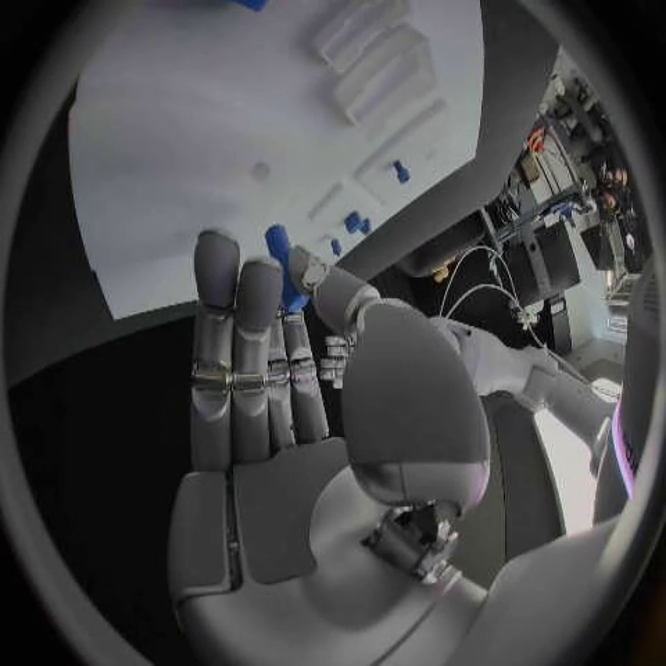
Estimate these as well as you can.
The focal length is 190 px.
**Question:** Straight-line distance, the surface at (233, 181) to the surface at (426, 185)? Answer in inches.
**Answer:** 11 in

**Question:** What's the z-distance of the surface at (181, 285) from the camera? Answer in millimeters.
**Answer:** 179 mm

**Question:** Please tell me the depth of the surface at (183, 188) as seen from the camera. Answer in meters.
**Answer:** 0.09 m

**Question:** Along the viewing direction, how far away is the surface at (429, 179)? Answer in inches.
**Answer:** 9 in

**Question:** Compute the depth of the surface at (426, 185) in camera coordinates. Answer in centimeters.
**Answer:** 23 cm

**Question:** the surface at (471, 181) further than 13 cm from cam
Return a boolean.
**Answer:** true

